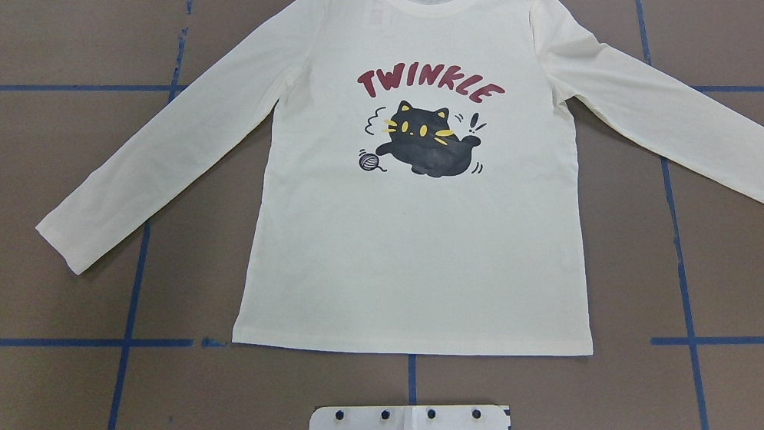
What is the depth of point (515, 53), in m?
0.92
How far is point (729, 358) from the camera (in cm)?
75.7
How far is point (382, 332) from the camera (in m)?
0.76
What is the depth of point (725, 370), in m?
0.75
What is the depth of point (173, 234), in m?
0.81
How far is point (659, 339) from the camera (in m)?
0.76
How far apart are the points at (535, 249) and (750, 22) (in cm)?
57.4
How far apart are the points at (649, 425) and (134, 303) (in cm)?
73.5
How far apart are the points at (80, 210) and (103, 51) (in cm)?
28.3
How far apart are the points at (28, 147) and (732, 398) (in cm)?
111.4
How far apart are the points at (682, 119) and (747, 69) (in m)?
0.16
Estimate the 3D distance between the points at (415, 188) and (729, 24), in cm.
62.9
